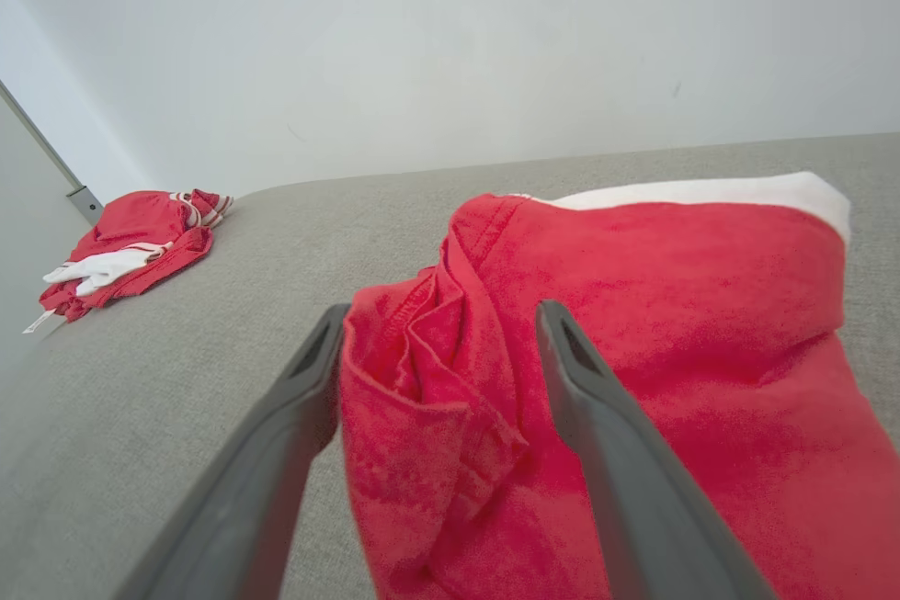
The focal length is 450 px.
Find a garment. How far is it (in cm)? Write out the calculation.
Pixel: (148, 238)
Endpoints: (41, 297), (217, 194)
Size in the image = sqrt((217 - 41)**2 + (297 - 194)**2) = 204 px
Physical size ~ 22.0 cm
Depth = focal length * physical size / size in the image = 450 * 22.0 / 204 = 48.5 cm
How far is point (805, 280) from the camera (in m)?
0.139
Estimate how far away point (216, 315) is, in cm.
33.5
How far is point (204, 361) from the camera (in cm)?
29.4
